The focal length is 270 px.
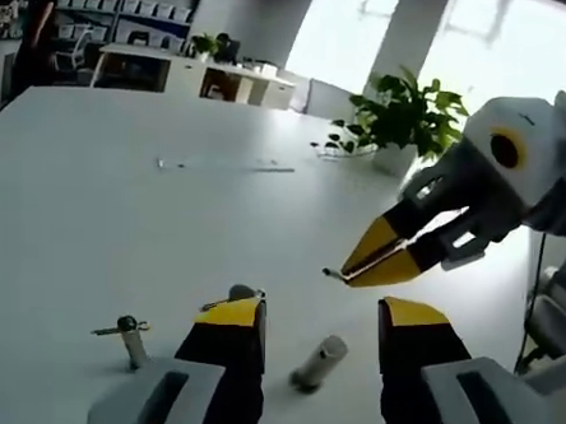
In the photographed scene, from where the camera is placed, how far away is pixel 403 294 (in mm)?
333

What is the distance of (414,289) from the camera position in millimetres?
348

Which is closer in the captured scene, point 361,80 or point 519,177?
point 519,177

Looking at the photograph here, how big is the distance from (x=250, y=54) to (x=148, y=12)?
2325 mm

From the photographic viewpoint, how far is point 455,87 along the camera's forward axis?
1998mm

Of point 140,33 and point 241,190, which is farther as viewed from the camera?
point 140,33

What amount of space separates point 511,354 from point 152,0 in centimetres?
568.8

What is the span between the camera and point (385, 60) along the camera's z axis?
8.152 feet

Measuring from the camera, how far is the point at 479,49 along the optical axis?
1.704m

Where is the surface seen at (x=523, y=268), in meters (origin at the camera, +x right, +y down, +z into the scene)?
(0.647, 0.181, 0.513)

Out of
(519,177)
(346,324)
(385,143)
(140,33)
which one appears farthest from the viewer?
(140,33)

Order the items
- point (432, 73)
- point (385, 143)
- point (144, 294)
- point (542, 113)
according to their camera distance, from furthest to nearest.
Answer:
point (432, 73), point (385, 143), point (144, 294), point (542, 113)

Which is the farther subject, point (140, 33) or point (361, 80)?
point (140, 33)

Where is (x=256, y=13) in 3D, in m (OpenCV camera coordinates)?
(-0.668, -4.009, 4.417)

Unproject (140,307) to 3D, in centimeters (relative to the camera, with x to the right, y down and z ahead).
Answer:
(-13.1, 8.9, 21.1)

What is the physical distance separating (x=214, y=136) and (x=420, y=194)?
56.1 centimetres

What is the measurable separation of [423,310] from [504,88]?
8.790ft

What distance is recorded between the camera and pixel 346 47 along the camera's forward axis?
9.999ft

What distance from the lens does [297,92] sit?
3.818 m

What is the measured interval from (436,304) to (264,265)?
0.816 feet

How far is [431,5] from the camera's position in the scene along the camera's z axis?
190.3 cm

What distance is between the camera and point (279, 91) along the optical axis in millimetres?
3115

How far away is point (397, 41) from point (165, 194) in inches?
118.79
